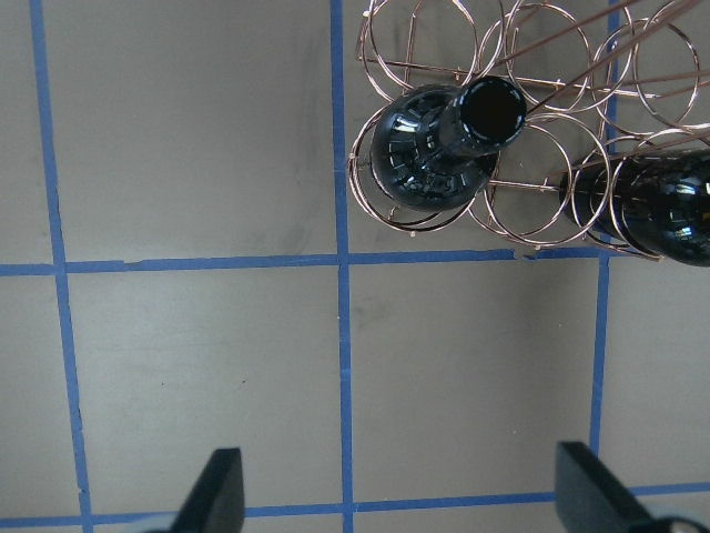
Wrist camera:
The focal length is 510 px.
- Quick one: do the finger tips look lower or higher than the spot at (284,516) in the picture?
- higher
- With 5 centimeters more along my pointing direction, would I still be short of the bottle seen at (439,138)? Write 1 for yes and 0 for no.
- 1
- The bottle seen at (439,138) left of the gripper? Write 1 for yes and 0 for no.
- 0
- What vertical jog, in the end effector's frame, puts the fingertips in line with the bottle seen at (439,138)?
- up 11.0 centimeters
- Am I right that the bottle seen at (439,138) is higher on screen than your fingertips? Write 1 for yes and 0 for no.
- 1
